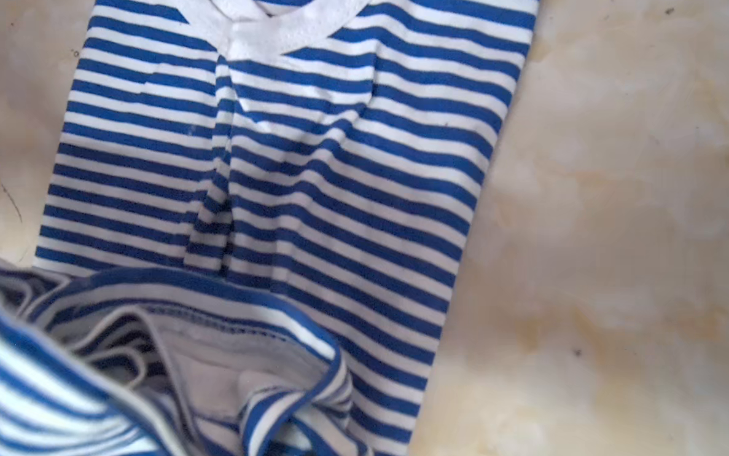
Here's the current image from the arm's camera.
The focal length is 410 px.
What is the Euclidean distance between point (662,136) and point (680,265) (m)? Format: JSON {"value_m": 0.044}
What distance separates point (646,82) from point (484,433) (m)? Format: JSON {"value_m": 0.134}
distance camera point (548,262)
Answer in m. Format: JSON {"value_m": 0.162}
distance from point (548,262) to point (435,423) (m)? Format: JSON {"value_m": 0.071}
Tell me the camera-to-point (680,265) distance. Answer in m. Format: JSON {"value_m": 0.157}
